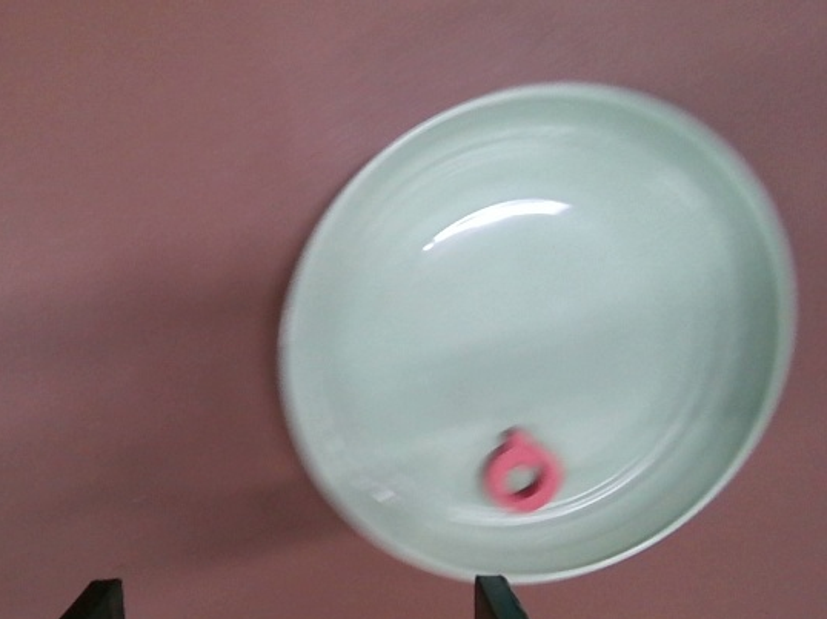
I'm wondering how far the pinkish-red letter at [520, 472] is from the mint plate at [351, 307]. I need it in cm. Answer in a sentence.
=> The pinkish-red letter at [520, 472] lies at a distance from the mint plate at [351, 307] of about 10.6 centimeters.
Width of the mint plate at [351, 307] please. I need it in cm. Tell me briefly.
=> The mint plate at [351, 307] is approximately 20.2 centimeters in width.
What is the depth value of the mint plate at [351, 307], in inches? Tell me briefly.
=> The mint plate at [351, 307] sits 9.7 inches from the camera.
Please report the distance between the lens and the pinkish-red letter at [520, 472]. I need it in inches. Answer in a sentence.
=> Looking through the camera, the pinkish-red letter at [520, 472] is about 10.4 inches away.
